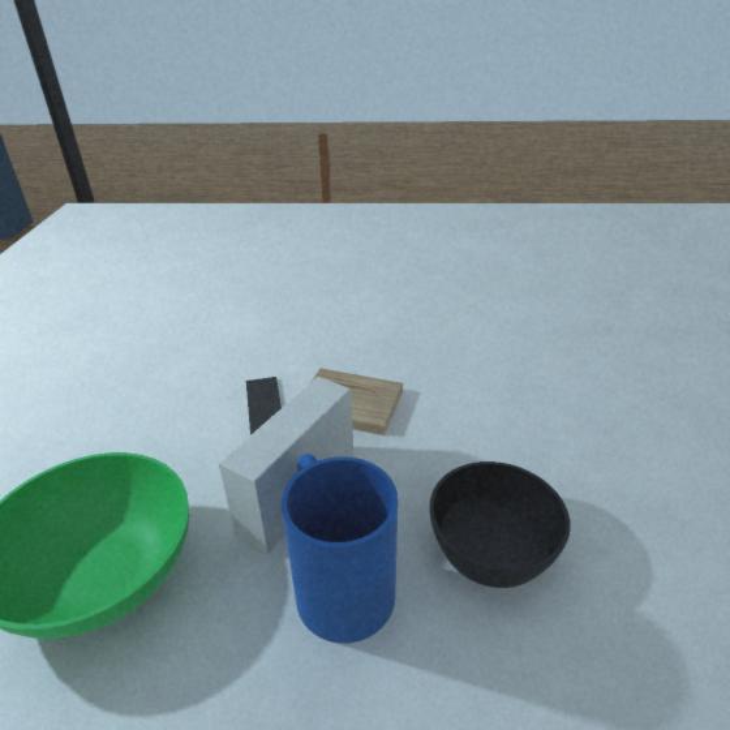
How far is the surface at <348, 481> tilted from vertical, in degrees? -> 0
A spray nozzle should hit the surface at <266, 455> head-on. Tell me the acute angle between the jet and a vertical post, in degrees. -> 0
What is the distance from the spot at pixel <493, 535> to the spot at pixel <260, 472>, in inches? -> 6.8
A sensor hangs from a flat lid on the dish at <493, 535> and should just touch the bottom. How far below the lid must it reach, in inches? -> 1.0
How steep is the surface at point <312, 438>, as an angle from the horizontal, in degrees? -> 90
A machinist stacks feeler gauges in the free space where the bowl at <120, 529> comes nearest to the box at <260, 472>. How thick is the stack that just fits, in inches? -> 1.0
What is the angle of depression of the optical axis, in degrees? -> 36
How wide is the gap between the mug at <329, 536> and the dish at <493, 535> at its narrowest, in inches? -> 1.3
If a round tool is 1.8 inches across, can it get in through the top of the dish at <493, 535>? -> Yes.
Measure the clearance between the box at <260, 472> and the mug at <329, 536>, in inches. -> 0.2
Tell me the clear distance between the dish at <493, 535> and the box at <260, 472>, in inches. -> 3.3
